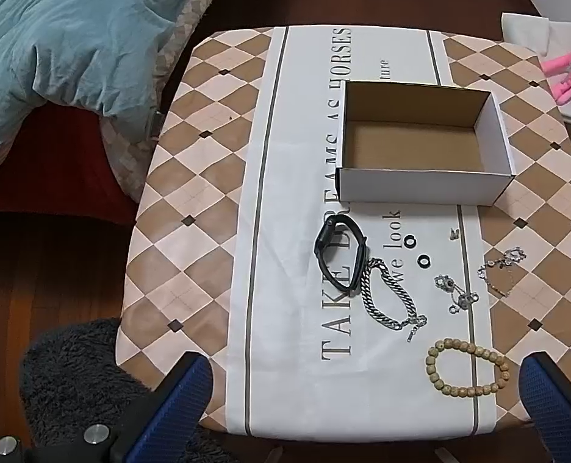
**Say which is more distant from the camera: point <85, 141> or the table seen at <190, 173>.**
Looks like point <85, 141>.

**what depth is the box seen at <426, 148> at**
Maybe 16.7 inches.

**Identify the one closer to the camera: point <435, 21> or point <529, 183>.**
Point <529, 183>, I think.

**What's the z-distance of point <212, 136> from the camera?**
It's about 18.7 inches away.

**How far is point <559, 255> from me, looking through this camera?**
The depth is 13.7 inches.

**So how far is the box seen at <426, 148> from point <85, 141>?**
About 20.9 inches apart.

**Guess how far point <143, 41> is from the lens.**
The camera is 18.9 inches from point <143, 41>.

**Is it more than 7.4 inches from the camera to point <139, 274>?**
Yes.

